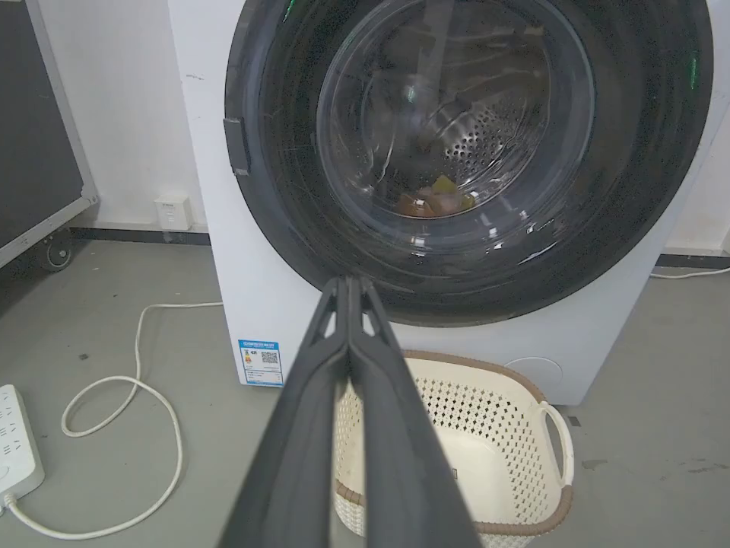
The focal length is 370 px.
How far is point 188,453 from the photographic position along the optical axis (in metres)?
0.60

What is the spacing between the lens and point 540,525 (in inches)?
15.29

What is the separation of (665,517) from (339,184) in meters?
0.68

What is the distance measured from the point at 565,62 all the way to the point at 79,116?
3.882ft

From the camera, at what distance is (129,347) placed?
79.9 centimetres

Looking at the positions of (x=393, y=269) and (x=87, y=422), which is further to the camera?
(x=87, y=422)

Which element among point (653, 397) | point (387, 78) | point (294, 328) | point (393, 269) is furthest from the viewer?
point (653, 397)

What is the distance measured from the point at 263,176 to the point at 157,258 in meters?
0.85

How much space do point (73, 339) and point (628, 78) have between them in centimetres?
108.9

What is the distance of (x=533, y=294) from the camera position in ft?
1.58

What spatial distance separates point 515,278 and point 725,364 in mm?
696

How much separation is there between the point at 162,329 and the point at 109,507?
39.6 centimetres

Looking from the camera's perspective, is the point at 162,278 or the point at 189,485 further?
the point at 162,278

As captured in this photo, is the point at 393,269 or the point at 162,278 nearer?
the point at 393,269

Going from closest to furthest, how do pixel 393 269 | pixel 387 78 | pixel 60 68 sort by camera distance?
pixel 387 78, pixel 393 269, pixel 60 68

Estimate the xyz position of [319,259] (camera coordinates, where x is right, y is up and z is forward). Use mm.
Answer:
(-59, 19, 486)

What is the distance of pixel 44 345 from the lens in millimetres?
801

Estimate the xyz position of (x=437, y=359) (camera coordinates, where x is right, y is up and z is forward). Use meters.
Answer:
(0.115, -0.136, 0.595)

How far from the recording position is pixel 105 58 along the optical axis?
889mm

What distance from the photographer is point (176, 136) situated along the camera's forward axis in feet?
3.27

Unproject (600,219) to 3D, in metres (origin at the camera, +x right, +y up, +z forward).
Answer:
(0.271, 0.063, 0.429)

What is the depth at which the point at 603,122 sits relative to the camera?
15.23 inches

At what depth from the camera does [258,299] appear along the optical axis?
1.866ft
